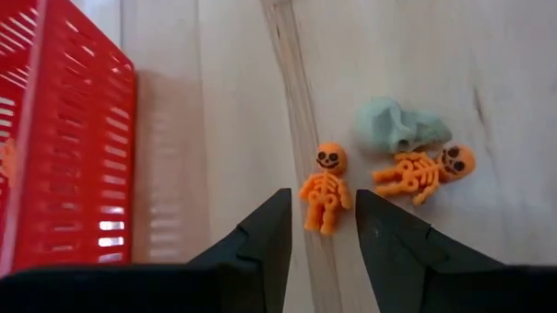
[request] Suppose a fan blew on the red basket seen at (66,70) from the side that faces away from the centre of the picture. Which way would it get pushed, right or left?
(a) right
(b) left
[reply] (a)
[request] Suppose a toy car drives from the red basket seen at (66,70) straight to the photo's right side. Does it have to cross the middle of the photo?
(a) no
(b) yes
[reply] (b)
